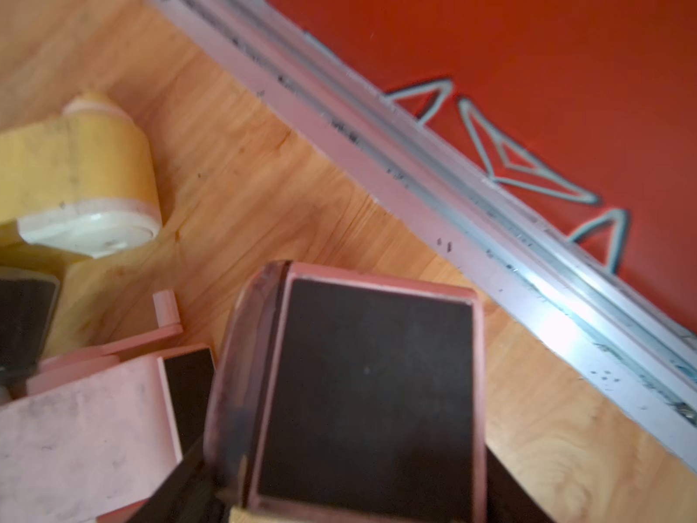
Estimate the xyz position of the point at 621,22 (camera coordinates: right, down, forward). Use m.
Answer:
(0.190, -0.156, 0.206)

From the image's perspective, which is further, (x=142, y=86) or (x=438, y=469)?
(x=142, y=86)

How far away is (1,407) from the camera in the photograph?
0.116 m

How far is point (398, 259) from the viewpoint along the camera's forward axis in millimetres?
184

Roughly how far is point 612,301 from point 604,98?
0.125m

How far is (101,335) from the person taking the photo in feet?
0.570

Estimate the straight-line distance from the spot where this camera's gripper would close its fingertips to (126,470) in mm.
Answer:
89

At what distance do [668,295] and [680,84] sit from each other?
13.2cm

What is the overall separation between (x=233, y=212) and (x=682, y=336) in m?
0.281

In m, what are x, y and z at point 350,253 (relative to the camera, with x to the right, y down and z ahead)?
(0.001, -0.005, 0.185)

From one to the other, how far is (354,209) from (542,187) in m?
0.123

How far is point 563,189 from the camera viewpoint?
0.192 m

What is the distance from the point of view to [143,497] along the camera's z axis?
11.1cm

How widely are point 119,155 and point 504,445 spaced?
25.7 cm

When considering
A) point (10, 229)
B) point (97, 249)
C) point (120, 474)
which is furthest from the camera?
point (97, 249)

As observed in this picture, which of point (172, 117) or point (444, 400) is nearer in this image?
point (444, 400)

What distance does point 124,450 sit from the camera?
0.113 meters

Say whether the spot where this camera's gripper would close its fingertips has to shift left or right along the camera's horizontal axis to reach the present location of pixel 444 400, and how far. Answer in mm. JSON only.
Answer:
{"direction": "right", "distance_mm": 23}

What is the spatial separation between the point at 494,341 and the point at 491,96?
0.499 ft

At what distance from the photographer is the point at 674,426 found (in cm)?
17.1

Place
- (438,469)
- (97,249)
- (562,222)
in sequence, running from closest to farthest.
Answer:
1. (438,469)
2. (97,249)
3. (562,222)

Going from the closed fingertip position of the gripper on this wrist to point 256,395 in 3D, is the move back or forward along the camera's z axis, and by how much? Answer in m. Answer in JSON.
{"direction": "back", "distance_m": 0.033}

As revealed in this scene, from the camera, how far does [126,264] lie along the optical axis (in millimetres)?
181

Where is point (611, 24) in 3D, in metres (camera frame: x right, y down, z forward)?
(0.183, -0.154, 0.206)

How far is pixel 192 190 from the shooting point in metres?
0.189

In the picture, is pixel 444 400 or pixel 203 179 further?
pixel 203 179

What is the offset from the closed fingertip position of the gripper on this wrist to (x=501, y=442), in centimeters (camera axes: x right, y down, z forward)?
(8.7, 4.5, 7.2)
